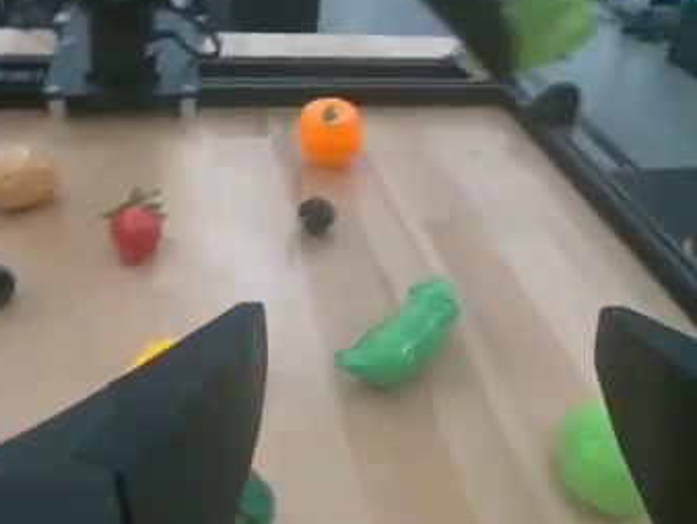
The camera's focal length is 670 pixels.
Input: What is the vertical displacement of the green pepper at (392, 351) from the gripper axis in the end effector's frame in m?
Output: down 0.124
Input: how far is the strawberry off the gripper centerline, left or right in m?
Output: left 0.154
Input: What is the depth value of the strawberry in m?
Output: 0.414
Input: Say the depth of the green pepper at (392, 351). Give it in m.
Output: 0.349
